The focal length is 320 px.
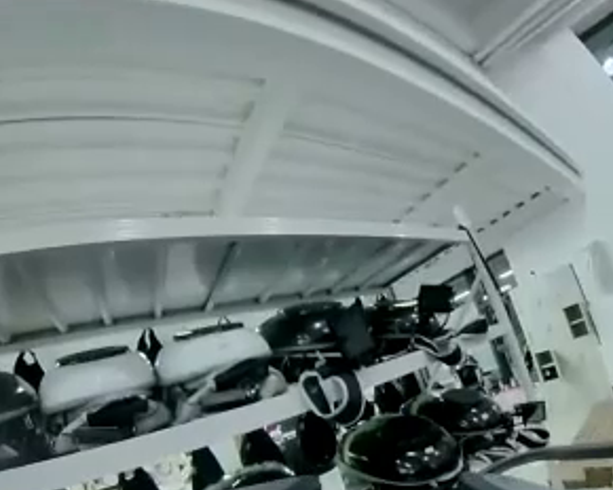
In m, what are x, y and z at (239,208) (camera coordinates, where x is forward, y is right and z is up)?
(2.209, -0.442, 0.249)

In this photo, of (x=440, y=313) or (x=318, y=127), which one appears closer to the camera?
(x=440, y=313)

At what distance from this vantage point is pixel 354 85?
152.5cm

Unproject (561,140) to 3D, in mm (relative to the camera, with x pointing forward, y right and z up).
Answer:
(3587, 3367, 1653)

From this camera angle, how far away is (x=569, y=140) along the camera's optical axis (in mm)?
3482

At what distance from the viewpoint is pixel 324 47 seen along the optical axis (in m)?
1.286

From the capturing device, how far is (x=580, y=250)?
3158mm

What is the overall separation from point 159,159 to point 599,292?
4563mm

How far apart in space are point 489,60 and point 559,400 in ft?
17.119

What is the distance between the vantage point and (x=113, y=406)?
0.549 m

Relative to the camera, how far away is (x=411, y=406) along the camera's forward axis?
3.581 ft

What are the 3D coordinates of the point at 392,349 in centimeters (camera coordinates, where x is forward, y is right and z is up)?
(95.8, 26.9, -33.3)

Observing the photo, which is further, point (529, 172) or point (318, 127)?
point (529, 172)

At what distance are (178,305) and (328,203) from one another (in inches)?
78.06

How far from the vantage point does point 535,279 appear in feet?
11.466

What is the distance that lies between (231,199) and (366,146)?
3.351ft

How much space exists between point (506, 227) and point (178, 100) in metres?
4.409

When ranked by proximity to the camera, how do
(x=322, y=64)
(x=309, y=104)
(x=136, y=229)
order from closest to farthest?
(x=136, y=229), (x=322, y=64), (x=309, y=104)

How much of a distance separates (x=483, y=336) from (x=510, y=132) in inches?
76.45

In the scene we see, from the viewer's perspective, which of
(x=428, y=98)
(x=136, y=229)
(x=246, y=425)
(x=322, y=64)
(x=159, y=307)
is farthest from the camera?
(x=428, y=98)

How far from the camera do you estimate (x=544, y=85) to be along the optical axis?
376.9 centimetres

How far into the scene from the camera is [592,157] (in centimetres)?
321.3
